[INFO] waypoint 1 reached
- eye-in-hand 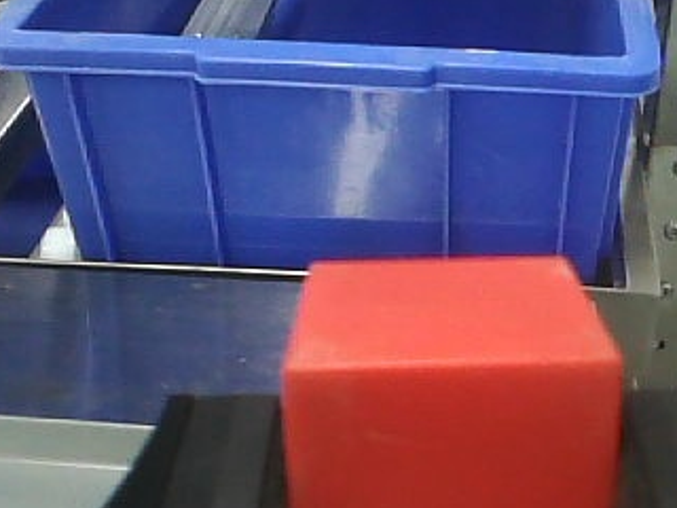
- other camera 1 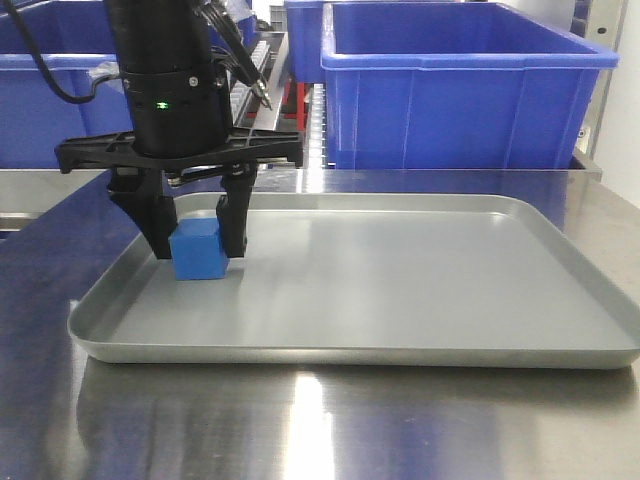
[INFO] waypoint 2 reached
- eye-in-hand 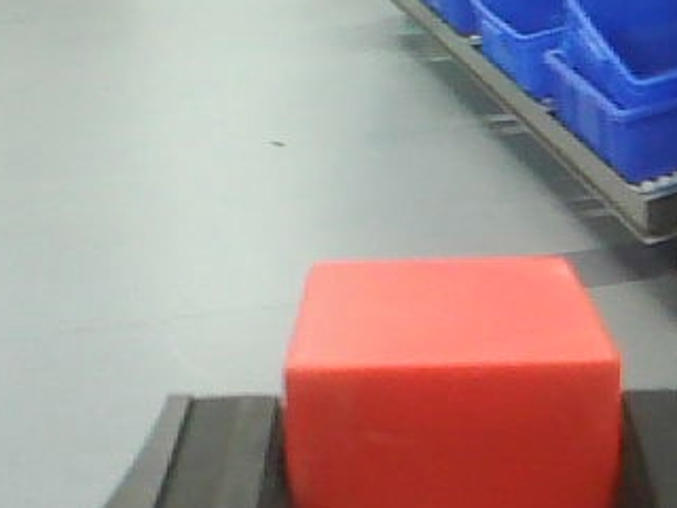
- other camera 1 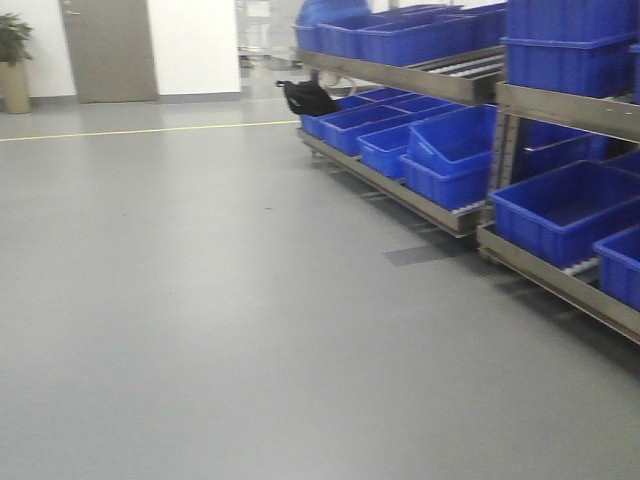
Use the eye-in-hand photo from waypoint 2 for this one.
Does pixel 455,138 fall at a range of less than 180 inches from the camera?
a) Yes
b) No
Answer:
a
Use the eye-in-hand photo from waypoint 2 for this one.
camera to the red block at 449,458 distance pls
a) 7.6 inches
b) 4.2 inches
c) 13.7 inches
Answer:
b
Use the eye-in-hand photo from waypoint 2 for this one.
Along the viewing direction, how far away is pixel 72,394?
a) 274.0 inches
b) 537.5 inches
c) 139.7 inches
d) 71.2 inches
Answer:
d
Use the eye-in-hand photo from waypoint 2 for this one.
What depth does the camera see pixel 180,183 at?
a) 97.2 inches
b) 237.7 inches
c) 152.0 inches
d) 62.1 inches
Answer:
a
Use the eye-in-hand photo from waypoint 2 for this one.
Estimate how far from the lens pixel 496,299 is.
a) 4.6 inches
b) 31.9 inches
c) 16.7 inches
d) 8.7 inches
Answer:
a
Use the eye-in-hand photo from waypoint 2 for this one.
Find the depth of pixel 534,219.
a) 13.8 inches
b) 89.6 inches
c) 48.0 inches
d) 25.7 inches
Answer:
b
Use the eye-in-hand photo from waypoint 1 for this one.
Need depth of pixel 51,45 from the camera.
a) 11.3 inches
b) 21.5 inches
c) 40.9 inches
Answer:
b
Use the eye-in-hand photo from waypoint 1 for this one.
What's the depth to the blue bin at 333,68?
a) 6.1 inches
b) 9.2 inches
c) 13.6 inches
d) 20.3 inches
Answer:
d
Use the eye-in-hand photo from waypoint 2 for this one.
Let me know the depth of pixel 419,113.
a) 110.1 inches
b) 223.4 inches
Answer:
a
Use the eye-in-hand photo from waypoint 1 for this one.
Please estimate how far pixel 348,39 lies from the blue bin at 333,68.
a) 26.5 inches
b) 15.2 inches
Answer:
b
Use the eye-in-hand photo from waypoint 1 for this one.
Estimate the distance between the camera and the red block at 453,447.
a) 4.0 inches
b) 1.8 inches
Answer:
a
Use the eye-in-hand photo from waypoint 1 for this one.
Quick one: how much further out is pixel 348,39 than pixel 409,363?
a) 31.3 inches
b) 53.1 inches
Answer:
a
